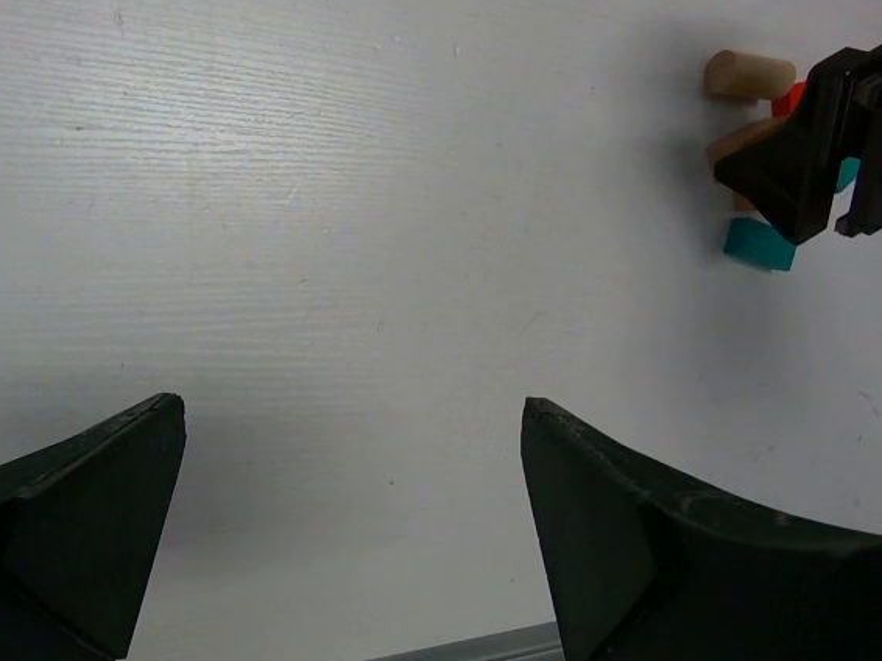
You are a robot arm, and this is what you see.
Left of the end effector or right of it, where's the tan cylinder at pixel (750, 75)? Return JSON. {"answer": "right"}
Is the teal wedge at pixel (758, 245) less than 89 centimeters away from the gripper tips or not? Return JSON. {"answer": true}
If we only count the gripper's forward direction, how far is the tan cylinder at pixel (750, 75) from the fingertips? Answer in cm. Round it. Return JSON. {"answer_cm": 28}
